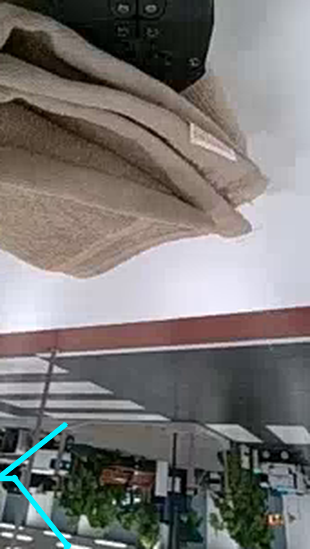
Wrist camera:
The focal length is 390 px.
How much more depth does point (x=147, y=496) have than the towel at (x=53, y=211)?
7.24 meters
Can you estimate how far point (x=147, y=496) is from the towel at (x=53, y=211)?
8.29 meters
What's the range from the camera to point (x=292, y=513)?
7.36 meters
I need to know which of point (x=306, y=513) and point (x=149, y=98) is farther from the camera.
Point (x=306, y=513)
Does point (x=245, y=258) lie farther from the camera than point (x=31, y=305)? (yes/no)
No
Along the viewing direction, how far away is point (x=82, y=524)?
7.71 meters
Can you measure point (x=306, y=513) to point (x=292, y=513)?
0.24 meters
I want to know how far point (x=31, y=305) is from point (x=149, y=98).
0.36 meters
